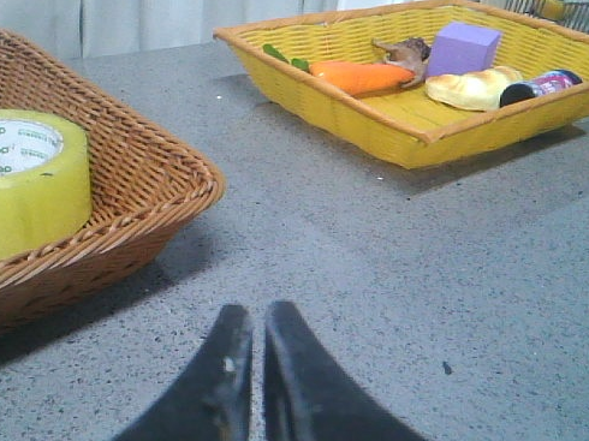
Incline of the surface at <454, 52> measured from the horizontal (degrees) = 87
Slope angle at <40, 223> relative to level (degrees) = 89
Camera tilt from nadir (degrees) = 56
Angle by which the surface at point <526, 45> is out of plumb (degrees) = 25
